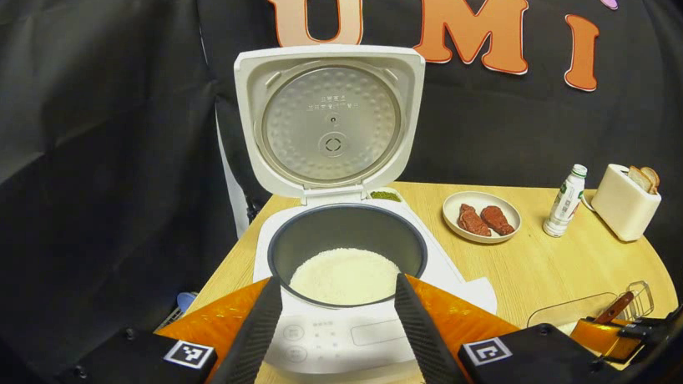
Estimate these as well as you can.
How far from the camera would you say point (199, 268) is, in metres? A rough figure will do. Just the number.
1.02

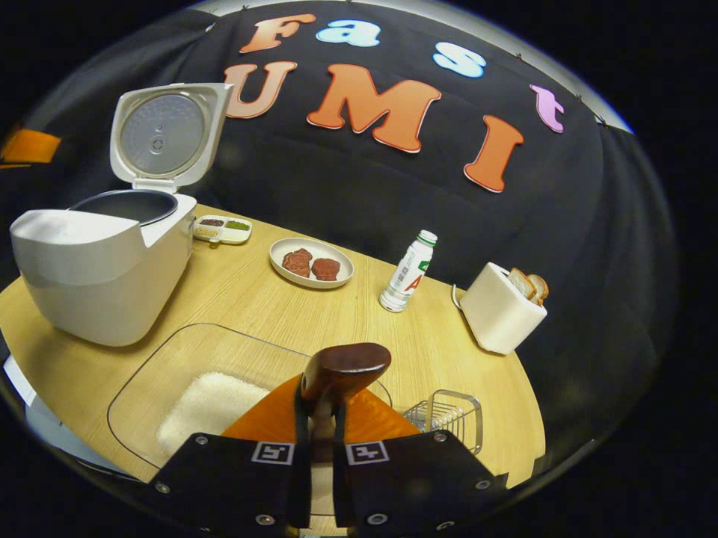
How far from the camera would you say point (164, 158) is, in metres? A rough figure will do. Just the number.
0.25

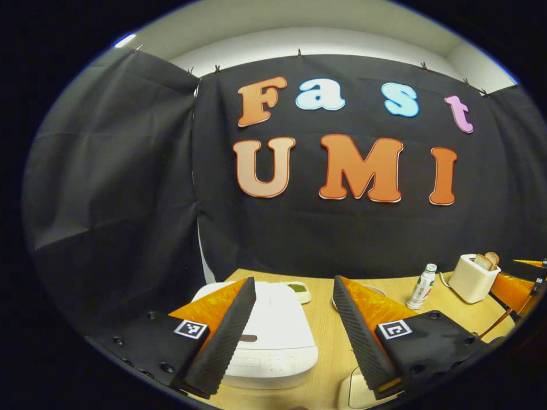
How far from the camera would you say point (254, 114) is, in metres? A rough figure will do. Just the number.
0.87

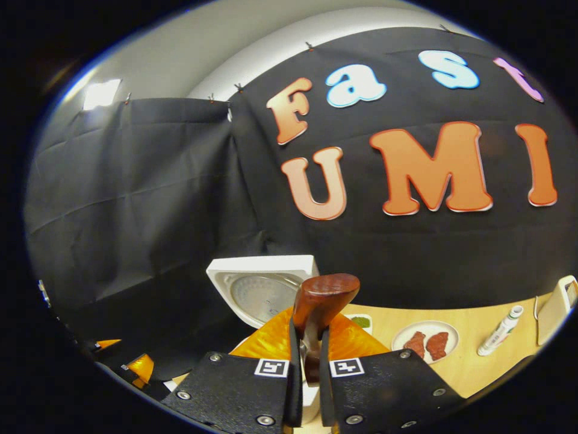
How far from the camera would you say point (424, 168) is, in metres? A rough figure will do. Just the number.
0.47

